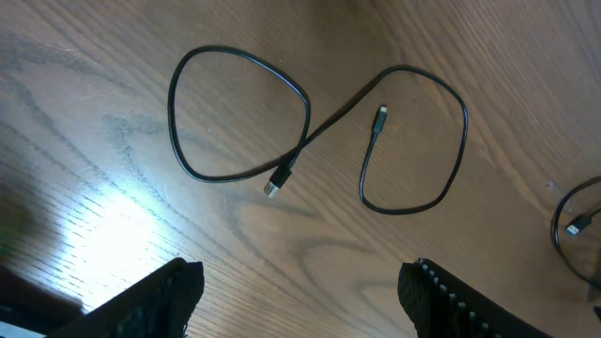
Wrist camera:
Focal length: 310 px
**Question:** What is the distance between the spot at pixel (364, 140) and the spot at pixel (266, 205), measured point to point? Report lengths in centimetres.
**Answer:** 12.5

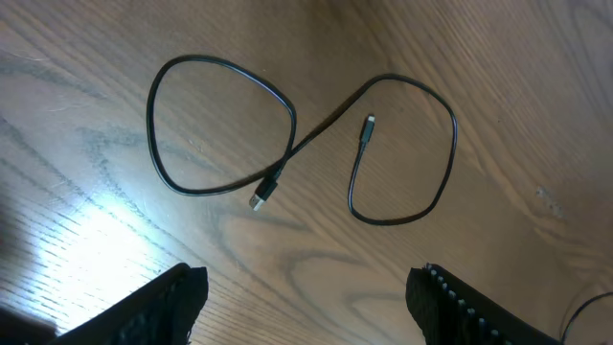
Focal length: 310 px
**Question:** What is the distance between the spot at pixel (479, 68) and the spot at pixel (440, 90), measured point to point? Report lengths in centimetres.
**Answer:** 6.2

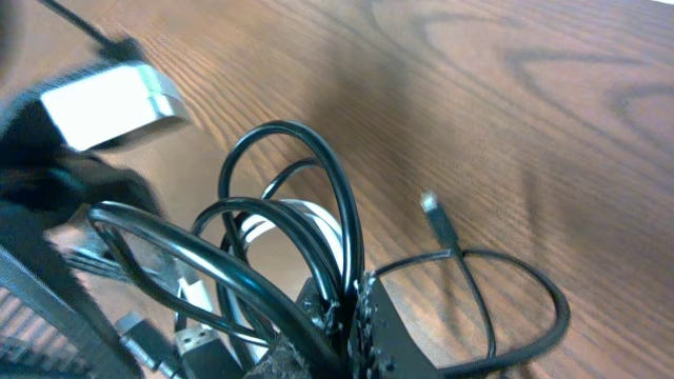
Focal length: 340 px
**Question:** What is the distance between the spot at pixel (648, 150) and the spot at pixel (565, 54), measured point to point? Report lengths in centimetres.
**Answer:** 10.9

